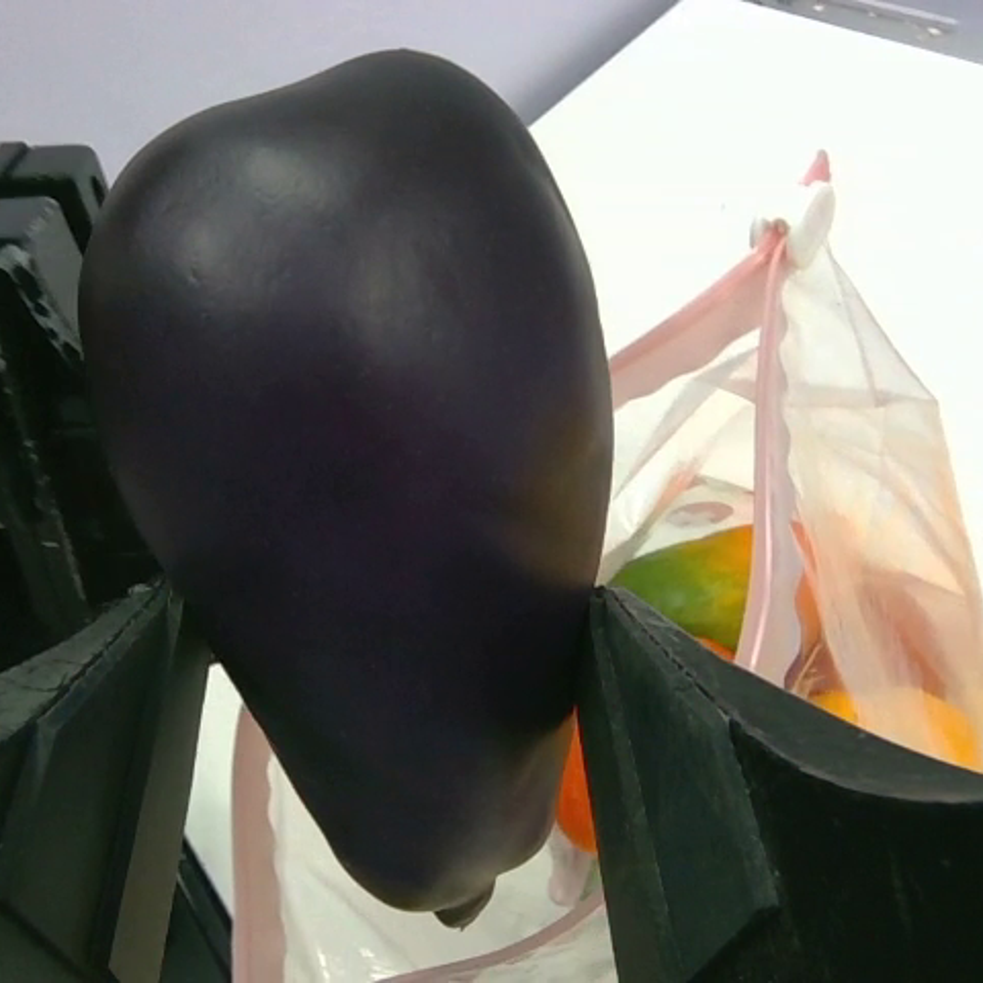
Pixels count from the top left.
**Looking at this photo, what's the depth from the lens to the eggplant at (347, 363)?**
3.9 inches.

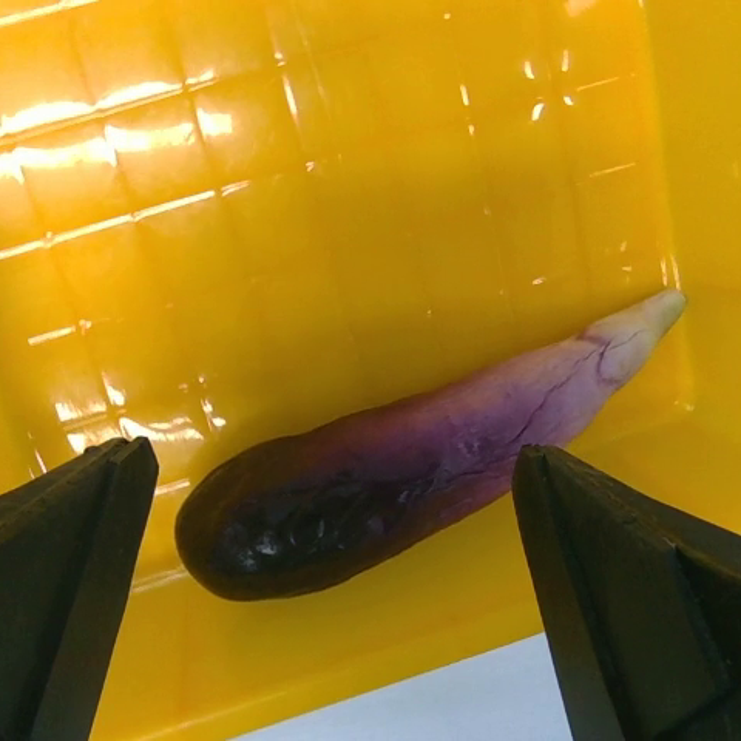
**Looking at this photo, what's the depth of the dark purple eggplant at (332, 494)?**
7.2 inches.

